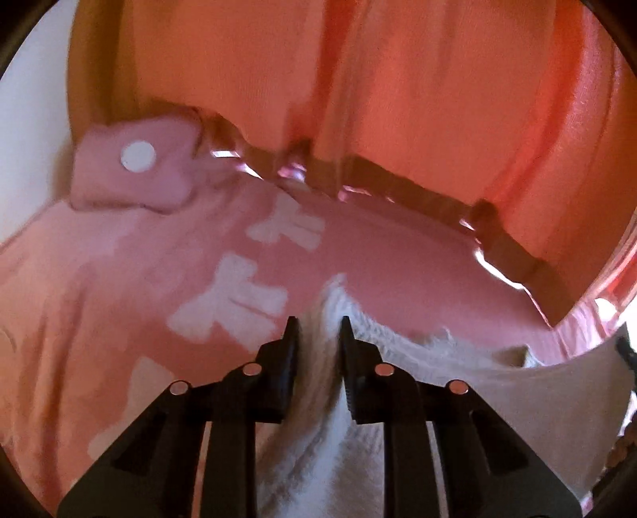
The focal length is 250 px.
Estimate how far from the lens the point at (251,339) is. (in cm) Close to 20.5 centimeters.
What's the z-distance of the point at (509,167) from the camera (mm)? That's 277 millimeters.
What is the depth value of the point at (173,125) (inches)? 10.7 inches, roughly.
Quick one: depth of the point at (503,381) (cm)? It's 19.1 centimeters away.
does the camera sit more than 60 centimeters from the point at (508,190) no
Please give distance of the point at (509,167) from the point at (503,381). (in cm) 31.1 centimeters
